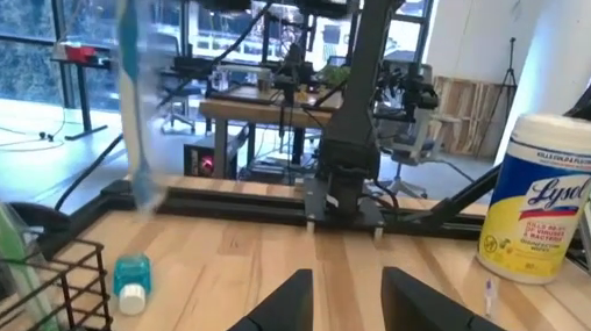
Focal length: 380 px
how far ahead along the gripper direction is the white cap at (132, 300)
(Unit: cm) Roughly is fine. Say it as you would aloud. Twenty-one centimetres
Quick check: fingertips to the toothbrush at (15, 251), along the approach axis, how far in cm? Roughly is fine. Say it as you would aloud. Thirteen centimetres
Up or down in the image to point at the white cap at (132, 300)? Down
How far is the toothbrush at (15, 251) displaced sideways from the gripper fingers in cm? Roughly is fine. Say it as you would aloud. Twenty-one centimetres to the left
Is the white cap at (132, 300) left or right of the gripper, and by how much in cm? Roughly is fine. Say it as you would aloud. Nineteen centimetres to the left
